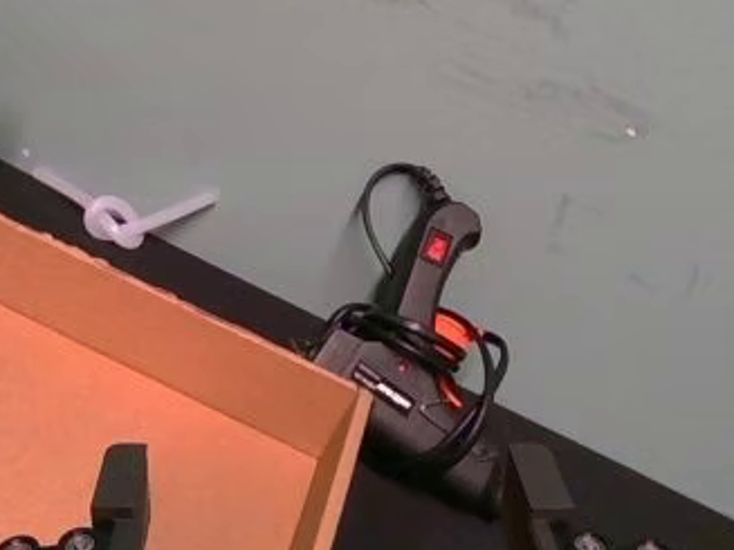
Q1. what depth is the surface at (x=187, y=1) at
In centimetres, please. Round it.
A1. That's 39 cm.

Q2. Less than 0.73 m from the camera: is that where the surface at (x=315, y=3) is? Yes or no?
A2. yes

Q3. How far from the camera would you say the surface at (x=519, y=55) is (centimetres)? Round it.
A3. 37 cm from the camera.

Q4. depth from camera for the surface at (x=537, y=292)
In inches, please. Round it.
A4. Approximately 16 in.

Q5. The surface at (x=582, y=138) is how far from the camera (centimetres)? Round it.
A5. I'd say 37 cm.

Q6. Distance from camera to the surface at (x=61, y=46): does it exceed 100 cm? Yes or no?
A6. no

